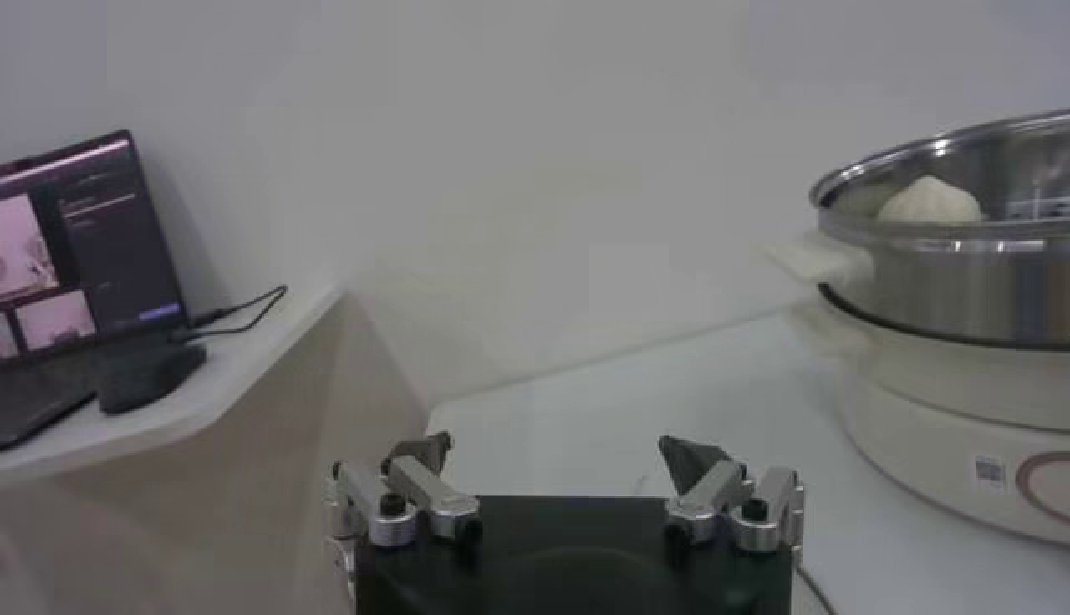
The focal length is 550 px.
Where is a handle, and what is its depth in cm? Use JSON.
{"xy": [815, 256], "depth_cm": 39.3}
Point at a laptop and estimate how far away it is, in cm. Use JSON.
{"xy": [91, 298], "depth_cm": 67.8}
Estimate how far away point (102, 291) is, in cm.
67.7
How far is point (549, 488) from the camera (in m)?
0.542
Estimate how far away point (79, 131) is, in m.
0.666
